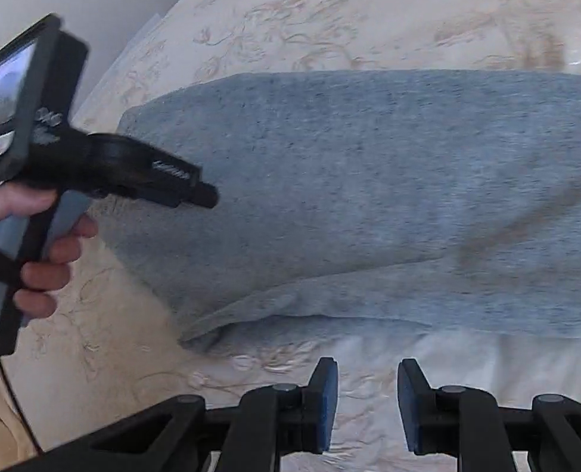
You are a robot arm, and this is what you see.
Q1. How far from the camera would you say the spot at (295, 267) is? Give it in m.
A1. Around 0.288 metres

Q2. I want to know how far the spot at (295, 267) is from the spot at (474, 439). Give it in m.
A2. Around 0.223 metres

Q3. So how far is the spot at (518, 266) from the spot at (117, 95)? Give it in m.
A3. Around 0.680 metres

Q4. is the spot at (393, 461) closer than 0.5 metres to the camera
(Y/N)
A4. Y

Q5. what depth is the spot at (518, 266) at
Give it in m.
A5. Around 0.213 metres

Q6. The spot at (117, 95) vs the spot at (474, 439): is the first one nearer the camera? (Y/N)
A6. N

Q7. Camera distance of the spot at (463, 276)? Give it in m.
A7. Around 0.226 metres

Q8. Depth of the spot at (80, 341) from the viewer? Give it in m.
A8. Around 0.401 metres

